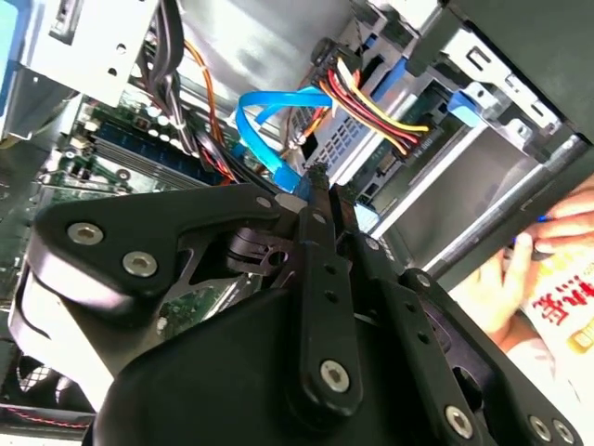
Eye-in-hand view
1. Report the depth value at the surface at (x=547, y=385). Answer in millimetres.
604 mm
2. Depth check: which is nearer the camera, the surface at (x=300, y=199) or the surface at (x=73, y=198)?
The surface at (x=300, y=199)
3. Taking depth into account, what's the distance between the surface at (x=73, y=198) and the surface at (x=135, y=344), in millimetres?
311 mm
